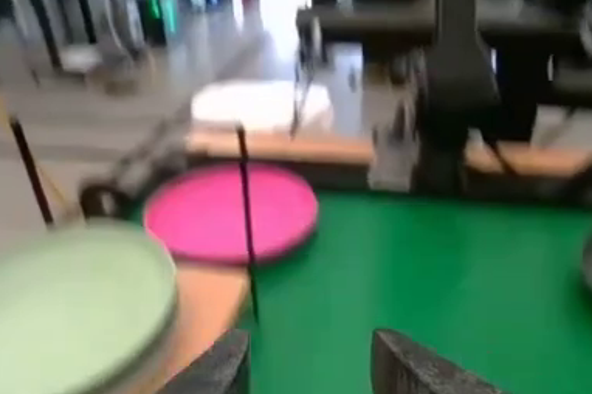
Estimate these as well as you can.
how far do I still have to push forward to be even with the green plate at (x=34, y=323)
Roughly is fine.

23 centimeters or so.

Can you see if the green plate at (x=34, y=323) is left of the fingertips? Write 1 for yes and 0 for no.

1

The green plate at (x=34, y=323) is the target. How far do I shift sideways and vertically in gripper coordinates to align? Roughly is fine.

It's 18 centimeters left and 11 centimeters down in the gripper's frame.

